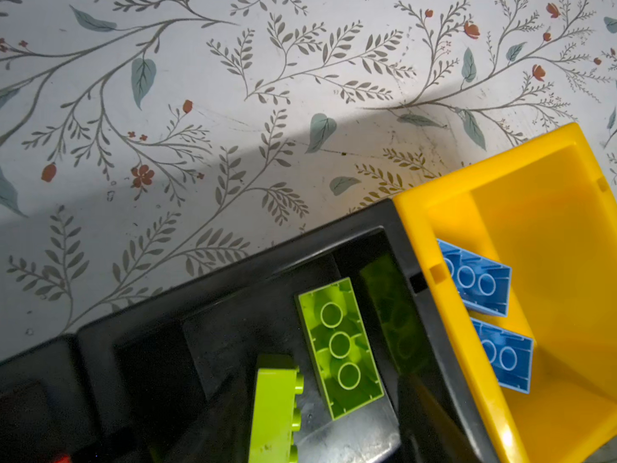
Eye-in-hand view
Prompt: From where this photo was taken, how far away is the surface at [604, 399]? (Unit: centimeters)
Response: 16.3 cm

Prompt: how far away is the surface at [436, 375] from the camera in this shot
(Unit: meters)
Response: 0.112 m

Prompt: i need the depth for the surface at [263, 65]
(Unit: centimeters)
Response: 20.1 cm

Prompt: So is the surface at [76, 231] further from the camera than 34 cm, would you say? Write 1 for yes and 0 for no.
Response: 0

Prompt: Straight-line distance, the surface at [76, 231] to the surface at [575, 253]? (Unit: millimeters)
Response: 279 mm

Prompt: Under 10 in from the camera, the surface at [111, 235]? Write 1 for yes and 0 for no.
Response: 1

